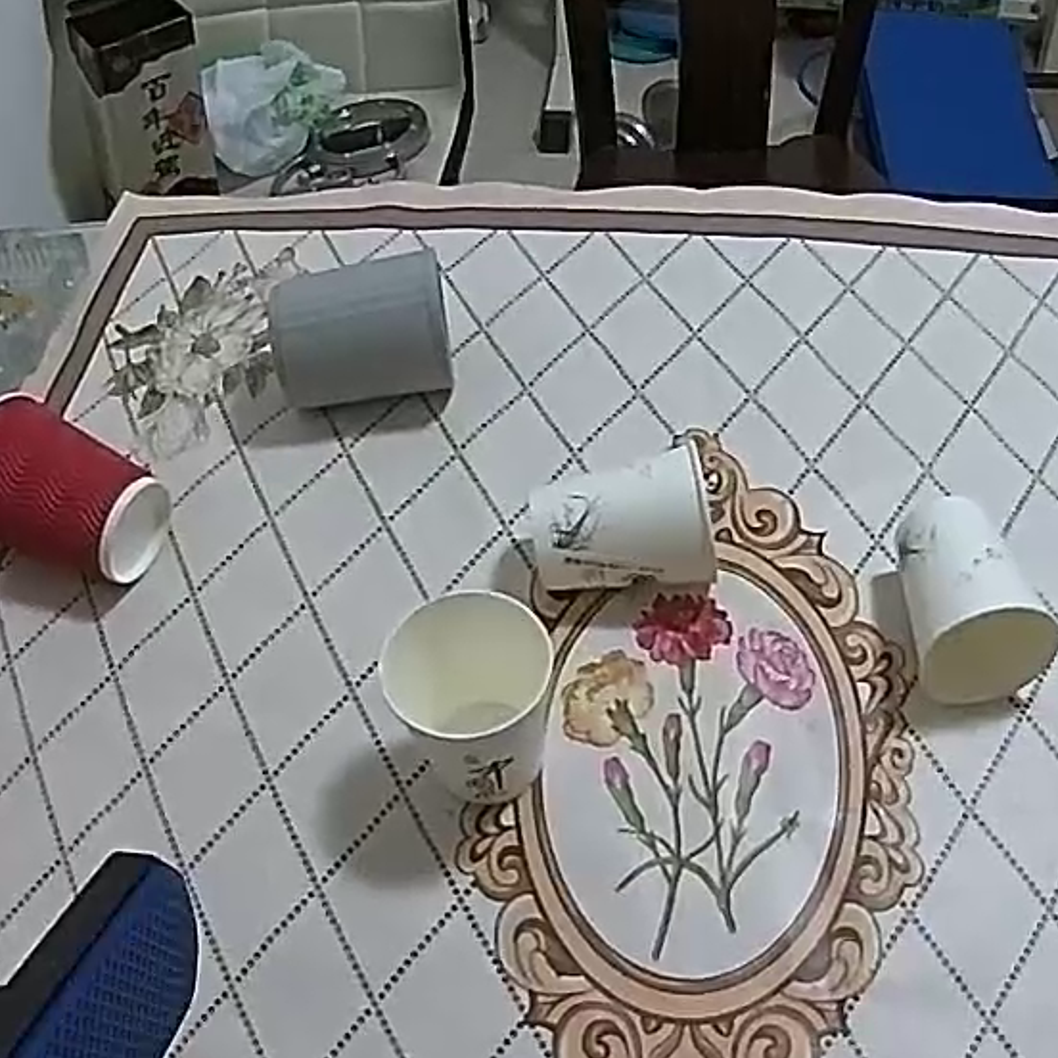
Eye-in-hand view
> If the photo were rotated 180 degrees, which side of the red ribbed cup at (45, 493) would the white paper cup at (982, 631) be on, left or right?
(A) right (B) left
(B) left
> Viewed from the camera, which direction does the red ribbed cup at (45, 493) move if it trades places with the white paper cup at (982, 631): left or right?
(A) left (B) right
(B) right
